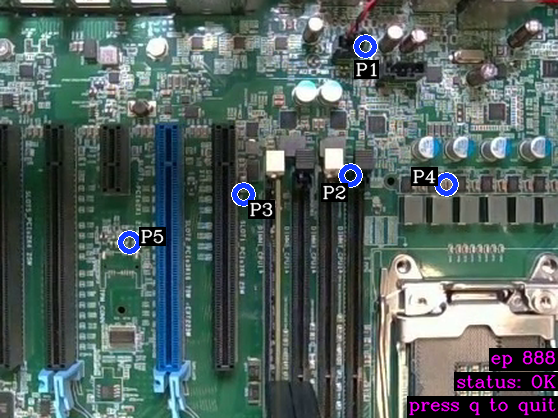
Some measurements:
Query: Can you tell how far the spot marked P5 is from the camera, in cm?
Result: 19.0 cm.
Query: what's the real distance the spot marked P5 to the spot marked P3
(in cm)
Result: 4.7 cm.
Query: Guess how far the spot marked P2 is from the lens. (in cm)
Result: 19.1 cm.
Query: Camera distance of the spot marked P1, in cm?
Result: 19.4 cm.
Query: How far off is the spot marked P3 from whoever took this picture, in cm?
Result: 19.2 cm.
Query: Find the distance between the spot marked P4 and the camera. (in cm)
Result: 19.6 cm.
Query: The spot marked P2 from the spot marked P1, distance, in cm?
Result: 5.0 cm.
